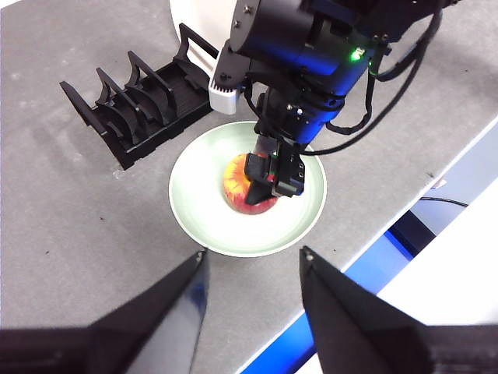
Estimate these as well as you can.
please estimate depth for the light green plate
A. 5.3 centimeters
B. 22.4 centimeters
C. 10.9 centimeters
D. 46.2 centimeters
D
